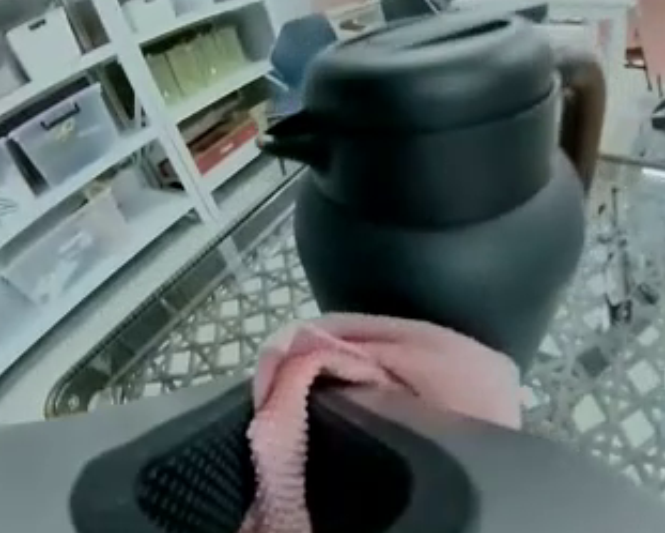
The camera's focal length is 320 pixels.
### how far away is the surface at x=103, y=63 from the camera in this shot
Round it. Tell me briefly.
Approximately 126 cm.

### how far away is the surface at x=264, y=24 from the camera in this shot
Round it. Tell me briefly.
Approximately 163 cm.

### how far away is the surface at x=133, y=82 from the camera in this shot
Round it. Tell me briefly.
Approximately 110 cm.

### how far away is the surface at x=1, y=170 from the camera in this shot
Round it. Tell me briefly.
Approximately 81 cm.

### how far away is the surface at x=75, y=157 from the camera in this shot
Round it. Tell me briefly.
Approximately 103 cm.

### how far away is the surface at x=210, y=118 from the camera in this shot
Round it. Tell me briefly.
Approximately 198 cm.

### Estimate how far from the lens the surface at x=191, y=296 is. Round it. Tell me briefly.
Its depth is about 36 cm.

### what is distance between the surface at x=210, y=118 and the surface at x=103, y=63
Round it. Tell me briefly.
About 82 cm, straight-line.

